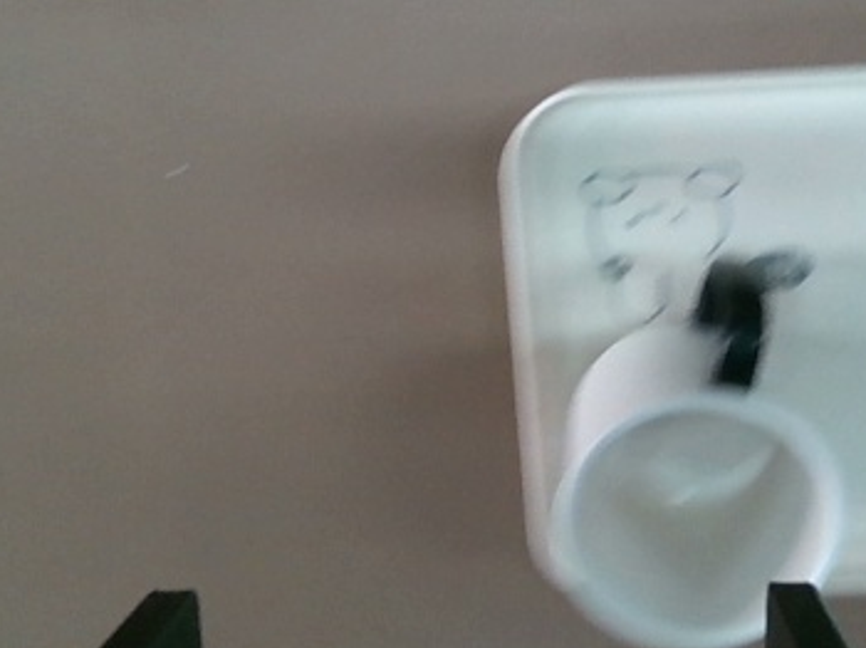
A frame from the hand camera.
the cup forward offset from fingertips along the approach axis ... 24 centimeters.
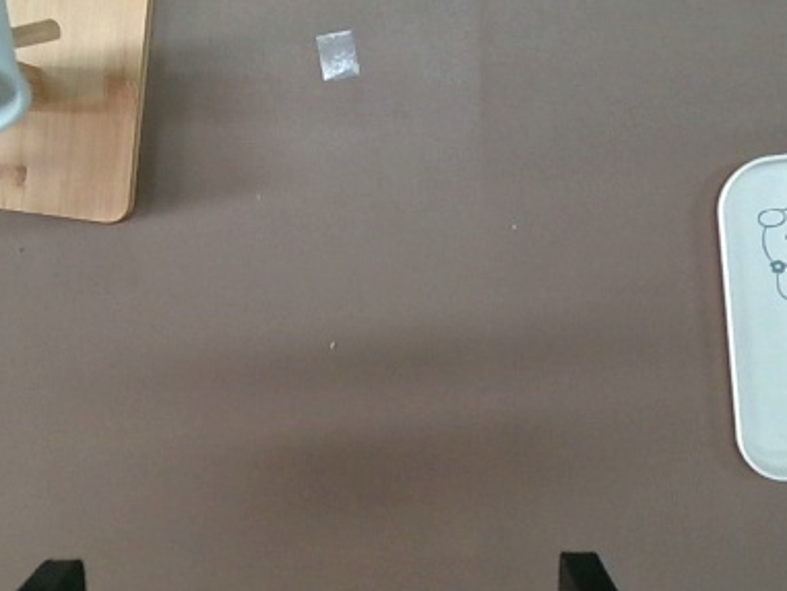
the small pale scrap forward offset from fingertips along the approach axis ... 37 centimeters.
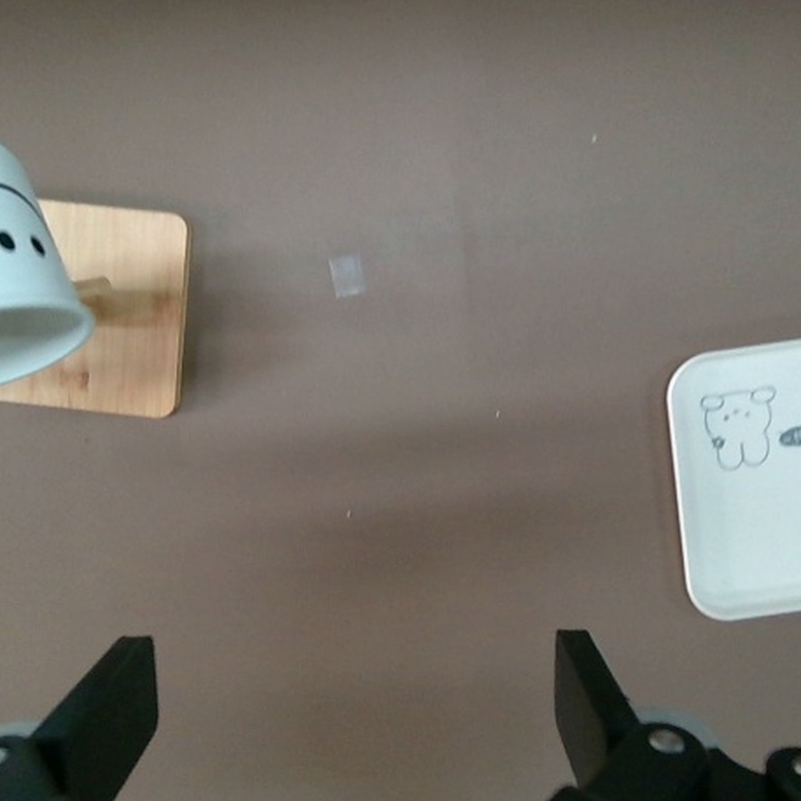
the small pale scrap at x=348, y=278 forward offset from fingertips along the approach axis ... 38 centimeters.
